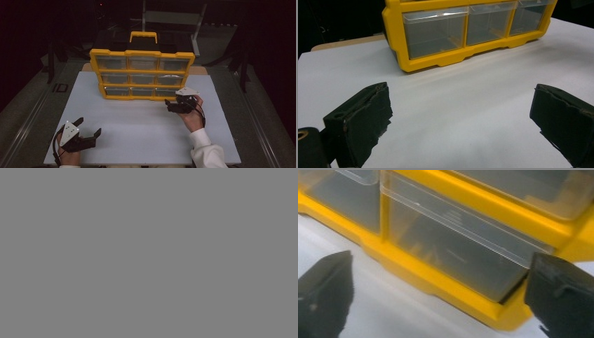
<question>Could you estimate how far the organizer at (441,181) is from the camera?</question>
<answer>approx. 14.1 cm</answer>
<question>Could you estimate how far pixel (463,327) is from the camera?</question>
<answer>approx. 21.5 cm</answer>
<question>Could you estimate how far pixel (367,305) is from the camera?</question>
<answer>approx. 20.7 cm</answer>
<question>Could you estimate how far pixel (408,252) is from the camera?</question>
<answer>approx. 21.4 cm</answer>
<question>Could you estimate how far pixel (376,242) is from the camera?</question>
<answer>approx. 22.0 cm</answer>
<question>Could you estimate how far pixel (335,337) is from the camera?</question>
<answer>approx. 7.4 cm</answer>
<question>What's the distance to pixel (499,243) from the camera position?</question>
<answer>approx. 14.5 cm</answer>
